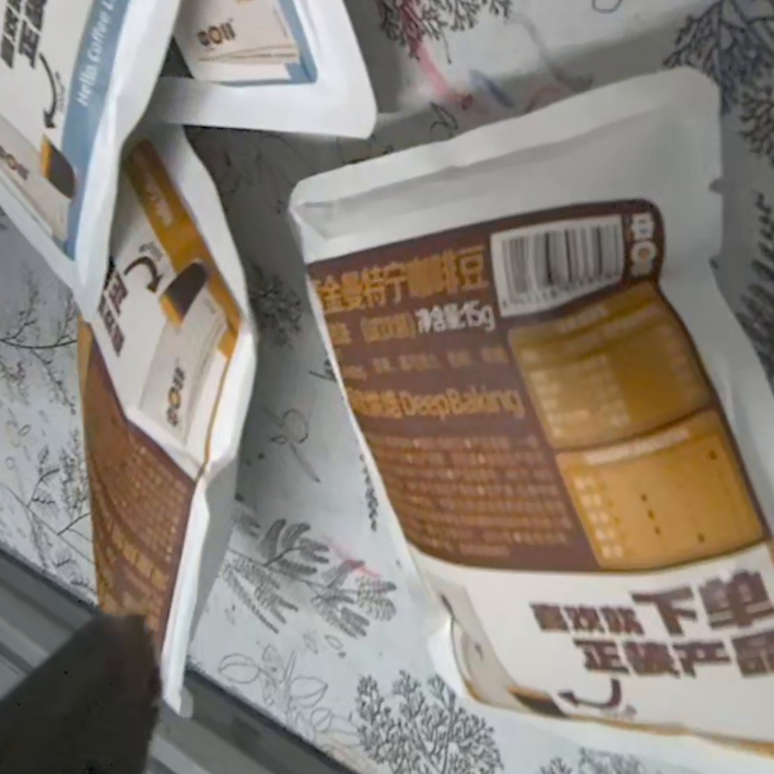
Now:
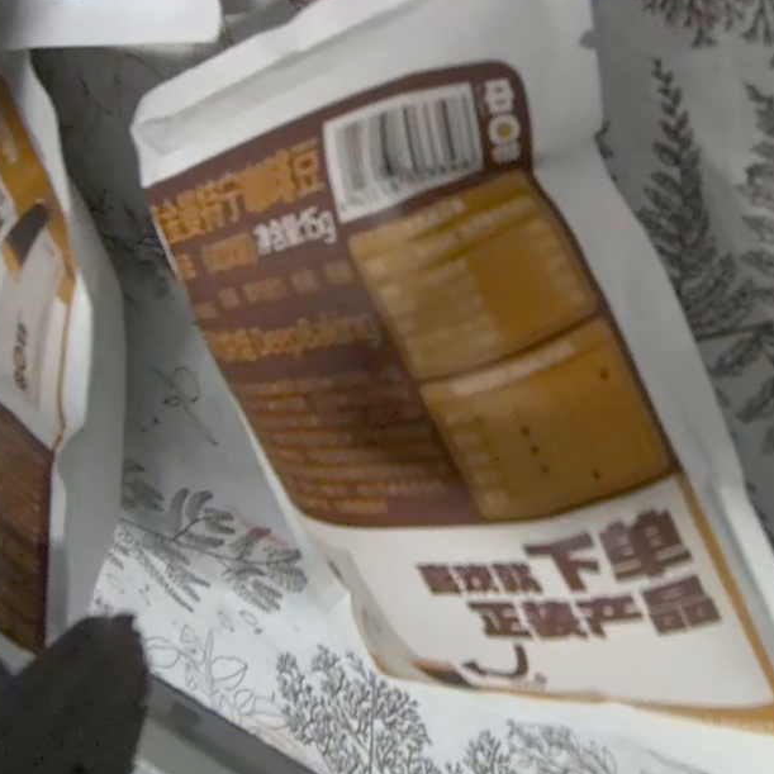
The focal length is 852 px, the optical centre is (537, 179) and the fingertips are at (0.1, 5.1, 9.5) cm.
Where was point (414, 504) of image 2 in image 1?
[535, 551]
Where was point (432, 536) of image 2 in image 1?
[548, 580]
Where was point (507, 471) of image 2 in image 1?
[624, 530]
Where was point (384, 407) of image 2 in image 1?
[519, 468]
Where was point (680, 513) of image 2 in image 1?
[769, 575]
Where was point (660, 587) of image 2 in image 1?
[748, 636]
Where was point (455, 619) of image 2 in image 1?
[559, 653]
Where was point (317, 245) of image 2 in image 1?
[475, 331]
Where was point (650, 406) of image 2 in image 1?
[749, 484]
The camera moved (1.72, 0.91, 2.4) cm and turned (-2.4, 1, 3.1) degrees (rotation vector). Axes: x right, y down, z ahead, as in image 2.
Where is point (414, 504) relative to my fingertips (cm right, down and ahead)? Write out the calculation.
Match in image 1: (535, 551)
Lens distortion: small
Corrected for the turn = (535, 551) rotated by (2.4, -1, -3.1) degrees = (539, 509)
Parallax in x = 539 − 414 = 125 px
Pixels from centre = 539 − 537 = 2 px
Depth = (focal length × move right − pixels from centre × move ahead) ÷ parallax = (852 × 1.72 − 2 × 2.4) ÷ 125 = (1465.44 − 4.8) ÷ 125 = 1460.64 ÷ 125 = 11.7 cm
Right of the camera ≈ -1.7 cm
Down from the camera ≈ 4.2 cm
Offset = (right, down, depth) − fingertips = (-1.7, 4.2, 11.7) − (0.1, 5.1, 9.5) = (-1.8, -0.9, 2.2) cm
Would closing now pinch that exact spot? no
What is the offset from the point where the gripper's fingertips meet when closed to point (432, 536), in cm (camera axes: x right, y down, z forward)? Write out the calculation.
Match in image 1: (548, 580)
Lens distortion: small
Corrected for the turn = (548, 580) rotated by (2.4, -1, -3.1) degrees = (553, 536)
Parallax in x = 553 − 432 = 121 px
Pixels from centre = 553 − 537 = 16 px
Depth = (focal length × move right − pixels from centre × move ahead) ÷ parallax = (852 × 1.72 − 16 × 2.4) ÷ 121 = (1465.44 − 38.4) ÷ 121 = 1427.04 ÷ 121 = 11.8 cm
Right of the camera ≈ -1.5 cm
Down from the camera ≈ 4.6 cm
Offset = (right, down, depth) − fingertips = (-1.5, 4.6, 11.8) − (0.1, 5.1, 9.5) = (-1.6, -0.5, 2.3) cm
Would closing now pinch that exact spot? no
